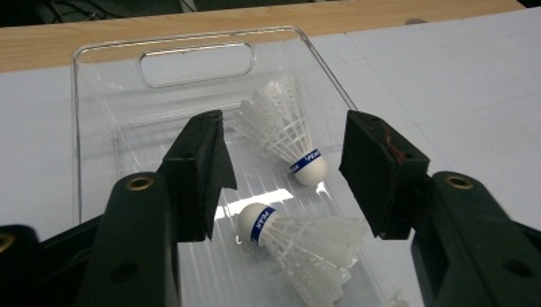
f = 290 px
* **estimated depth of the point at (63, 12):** 1312 mm
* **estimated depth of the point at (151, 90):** 267 mm
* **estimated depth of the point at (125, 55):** 191 mm
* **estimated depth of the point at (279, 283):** 191 mm
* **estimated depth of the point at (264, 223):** 181 mm
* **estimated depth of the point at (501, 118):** 315 mm
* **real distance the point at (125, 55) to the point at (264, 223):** 143 mm
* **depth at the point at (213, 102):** 270 mm
